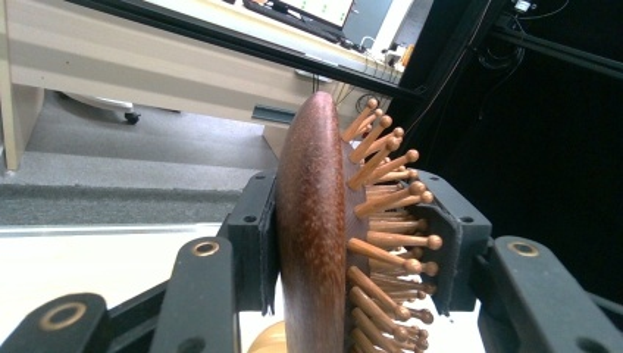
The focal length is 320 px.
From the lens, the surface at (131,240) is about 32.2 centimeters away.
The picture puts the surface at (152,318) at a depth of 6.8 centimeters.
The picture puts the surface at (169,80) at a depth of 115.7 centimeters.
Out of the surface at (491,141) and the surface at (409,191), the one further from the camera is the surface at (491,141).
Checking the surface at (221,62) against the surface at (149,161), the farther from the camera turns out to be the surface at (149,161).
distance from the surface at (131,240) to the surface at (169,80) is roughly 99.1 centimeters
